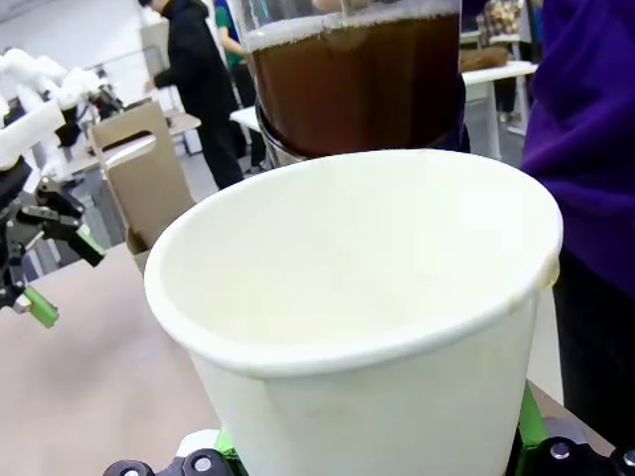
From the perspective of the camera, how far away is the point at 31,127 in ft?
1.075

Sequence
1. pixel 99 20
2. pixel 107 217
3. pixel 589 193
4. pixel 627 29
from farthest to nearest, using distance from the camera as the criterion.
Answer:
pixel 99 20 → pixel 107 217 → pixel 589 193 → pixel 627 29

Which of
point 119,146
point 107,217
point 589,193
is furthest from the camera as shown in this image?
point 107,217

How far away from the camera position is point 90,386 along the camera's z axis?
43.5cm

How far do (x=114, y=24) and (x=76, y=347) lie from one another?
6.002 metres

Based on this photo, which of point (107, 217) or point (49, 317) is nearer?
point (49, 317)

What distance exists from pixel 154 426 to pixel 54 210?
0.750 ft

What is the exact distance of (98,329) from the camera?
1.760 feet

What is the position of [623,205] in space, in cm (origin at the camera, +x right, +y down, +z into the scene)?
(18.5, -2.2, 25.1)

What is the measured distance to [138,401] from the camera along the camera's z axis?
1.307 feet

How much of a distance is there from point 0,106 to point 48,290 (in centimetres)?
143.1

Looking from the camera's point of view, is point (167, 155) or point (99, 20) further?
point (99, 20)

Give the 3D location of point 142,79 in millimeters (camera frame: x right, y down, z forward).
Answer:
(-2238, -2008, 5639)

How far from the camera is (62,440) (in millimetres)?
365

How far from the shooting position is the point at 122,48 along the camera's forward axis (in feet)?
17.808

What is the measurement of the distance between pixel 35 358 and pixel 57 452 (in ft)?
0.663

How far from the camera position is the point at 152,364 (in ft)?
1.473

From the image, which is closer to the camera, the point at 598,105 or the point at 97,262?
the point at 598,105

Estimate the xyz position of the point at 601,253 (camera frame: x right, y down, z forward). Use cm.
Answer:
(19.4, 0.9, 29.0)

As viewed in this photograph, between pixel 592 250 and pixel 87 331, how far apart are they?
21.35 inches

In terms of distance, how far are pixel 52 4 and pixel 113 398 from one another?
6295 millimetres

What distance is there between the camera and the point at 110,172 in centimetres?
49.5

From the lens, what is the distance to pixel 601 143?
0.823ft
